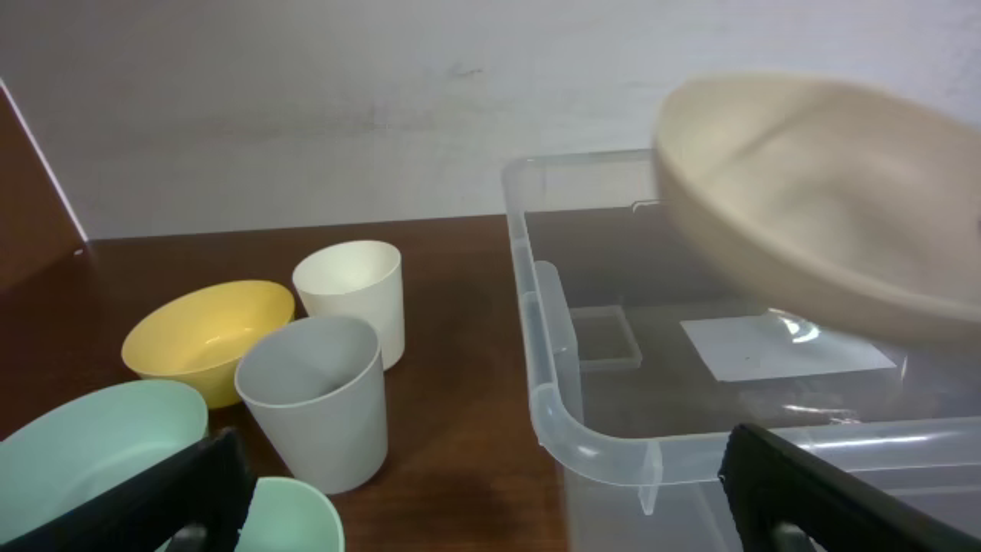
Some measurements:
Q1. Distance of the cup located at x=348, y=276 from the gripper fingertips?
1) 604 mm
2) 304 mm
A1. 2

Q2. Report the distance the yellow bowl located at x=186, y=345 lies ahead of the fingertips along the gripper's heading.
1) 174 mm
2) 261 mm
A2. 2

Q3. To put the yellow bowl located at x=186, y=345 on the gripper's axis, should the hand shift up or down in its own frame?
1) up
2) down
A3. 2

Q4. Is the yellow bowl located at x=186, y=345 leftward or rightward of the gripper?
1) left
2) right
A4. 1

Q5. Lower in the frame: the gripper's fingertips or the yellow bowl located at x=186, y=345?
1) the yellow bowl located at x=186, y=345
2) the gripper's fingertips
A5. 2

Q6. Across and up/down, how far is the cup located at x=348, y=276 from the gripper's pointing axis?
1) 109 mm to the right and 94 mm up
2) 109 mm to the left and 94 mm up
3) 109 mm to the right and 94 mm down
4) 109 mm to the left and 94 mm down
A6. 4

